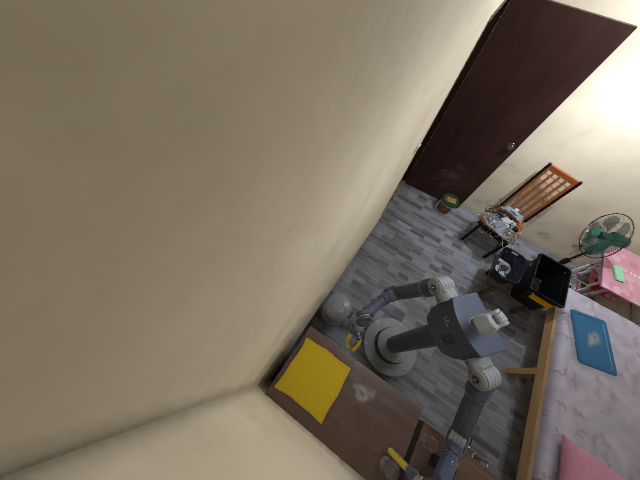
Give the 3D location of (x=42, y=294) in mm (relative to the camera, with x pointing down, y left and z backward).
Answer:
(34, 173, -150)

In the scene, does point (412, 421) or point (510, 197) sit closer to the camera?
point (412, 421)

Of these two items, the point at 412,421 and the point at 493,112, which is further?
the point at 493,112

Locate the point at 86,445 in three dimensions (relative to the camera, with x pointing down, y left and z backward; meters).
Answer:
(0.241, 0.273, -0.281)

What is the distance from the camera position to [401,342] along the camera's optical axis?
198.1 cm

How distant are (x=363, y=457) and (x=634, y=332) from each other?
2790mm

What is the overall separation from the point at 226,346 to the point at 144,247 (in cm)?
41.4

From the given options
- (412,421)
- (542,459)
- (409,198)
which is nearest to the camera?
(412,421)

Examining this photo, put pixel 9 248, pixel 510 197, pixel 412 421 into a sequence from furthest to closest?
pixel 510 197 > pixel 412 421 > pixel 9 248

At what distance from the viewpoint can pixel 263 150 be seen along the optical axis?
26.0 cm

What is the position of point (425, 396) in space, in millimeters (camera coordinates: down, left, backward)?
(1469, -990, -2256)

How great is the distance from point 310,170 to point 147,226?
0.856 feet

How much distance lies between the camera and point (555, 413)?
1.819m

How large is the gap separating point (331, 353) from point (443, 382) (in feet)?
5.100

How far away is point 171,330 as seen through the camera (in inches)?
11.87

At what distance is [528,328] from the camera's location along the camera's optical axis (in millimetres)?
2650

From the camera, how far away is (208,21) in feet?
0.475

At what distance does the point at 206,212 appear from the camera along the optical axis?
23.7 centimetres

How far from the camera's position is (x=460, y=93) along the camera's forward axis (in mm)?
2355

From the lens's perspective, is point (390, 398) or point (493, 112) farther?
point (493, 112)

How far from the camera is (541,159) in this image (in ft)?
8.153

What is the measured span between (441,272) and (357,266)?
3.349 ft

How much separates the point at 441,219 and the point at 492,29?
1955 millimetres
